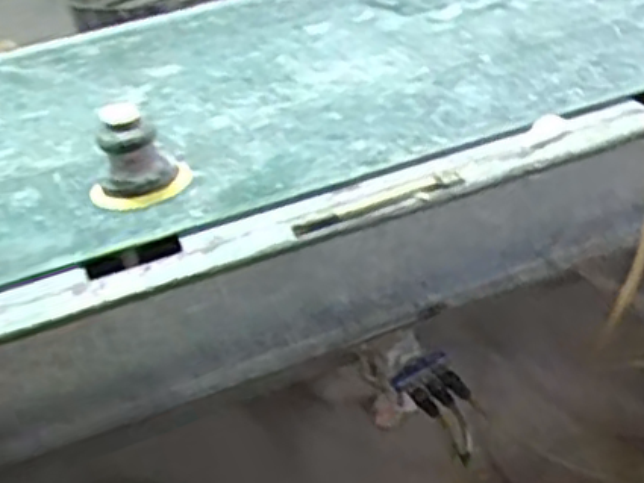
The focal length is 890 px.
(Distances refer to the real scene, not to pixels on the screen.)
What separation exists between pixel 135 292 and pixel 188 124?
360 millimetres

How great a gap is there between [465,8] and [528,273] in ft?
1.888

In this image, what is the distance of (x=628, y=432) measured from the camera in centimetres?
155.6

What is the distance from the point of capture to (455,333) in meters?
1.605

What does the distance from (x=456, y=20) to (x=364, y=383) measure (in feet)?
2.168

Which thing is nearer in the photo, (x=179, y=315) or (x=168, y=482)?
(x=179, y=315)

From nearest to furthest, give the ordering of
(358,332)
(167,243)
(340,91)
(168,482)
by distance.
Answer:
(167,243)
(358,332)
(340,91)
(168,482)

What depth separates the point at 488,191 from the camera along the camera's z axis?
1031 mm

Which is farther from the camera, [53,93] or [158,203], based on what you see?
[53,93]

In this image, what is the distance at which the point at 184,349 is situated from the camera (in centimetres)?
101.8

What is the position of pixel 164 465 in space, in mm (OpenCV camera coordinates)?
(-258, 368, 1497)

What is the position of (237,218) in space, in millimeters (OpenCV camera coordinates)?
(-95, -26, 1010)

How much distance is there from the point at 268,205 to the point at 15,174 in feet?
1.153

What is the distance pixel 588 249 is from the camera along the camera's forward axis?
46.64 inches

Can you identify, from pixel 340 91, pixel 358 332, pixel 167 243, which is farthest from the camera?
pixel 340 91

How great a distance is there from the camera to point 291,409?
1562mm

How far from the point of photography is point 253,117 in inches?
49.10

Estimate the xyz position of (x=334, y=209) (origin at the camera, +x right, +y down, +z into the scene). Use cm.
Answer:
(1.4, -3.6, 99.5)

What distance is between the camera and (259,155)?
1134 millimetres

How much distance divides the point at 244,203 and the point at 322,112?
0.245 m

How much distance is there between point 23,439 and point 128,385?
0.406 ft

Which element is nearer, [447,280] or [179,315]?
[179,315]

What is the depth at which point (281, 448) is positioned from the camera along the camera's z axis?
1558 millimetres
